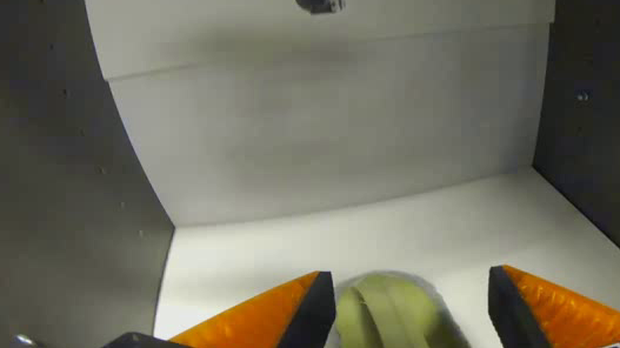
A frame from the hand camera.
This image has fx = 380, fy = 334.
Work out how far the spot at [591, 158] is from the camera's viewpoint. about 0.24 meters
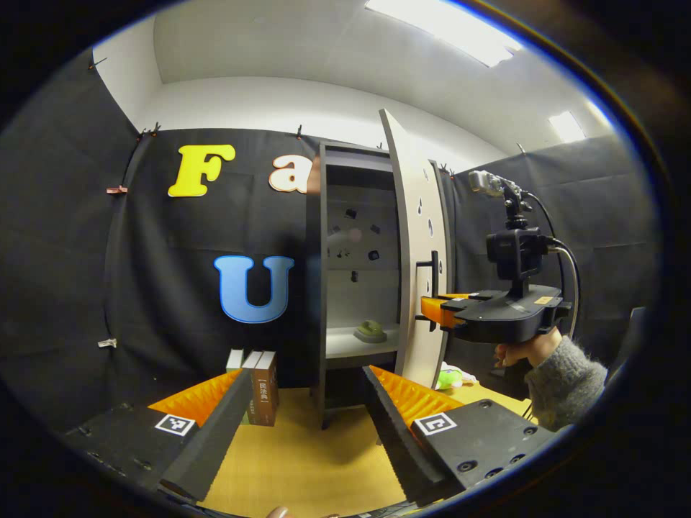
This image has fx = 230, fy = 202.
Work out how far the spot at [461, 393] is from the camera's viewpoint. about 0.69 meters
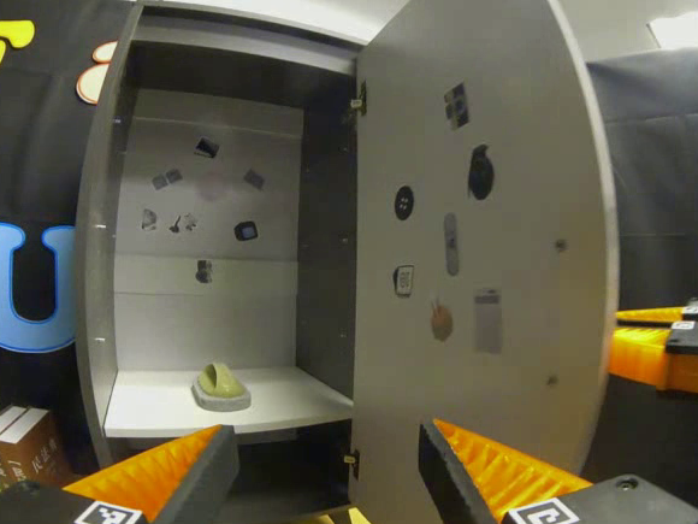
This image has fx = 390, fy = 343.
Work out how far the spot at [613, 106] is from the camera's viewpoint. about 0.90 meters
